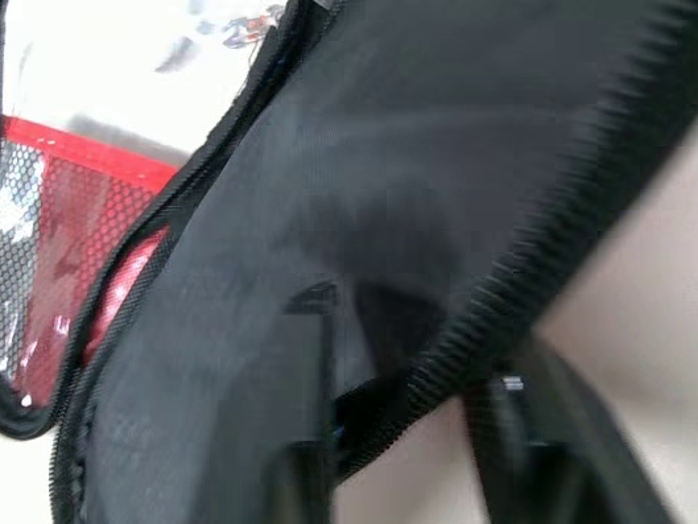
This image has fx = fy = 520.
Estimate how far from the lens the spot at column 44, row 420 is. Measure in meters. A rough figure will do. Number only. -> 0.18
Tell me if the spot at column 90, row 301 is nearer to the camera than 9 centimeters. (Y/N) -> N.
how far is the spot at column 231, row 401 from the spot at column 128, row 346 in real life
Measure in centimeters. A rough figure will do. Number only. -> 11
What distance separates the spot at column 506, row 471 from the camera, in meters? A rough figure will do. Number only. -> 0.07
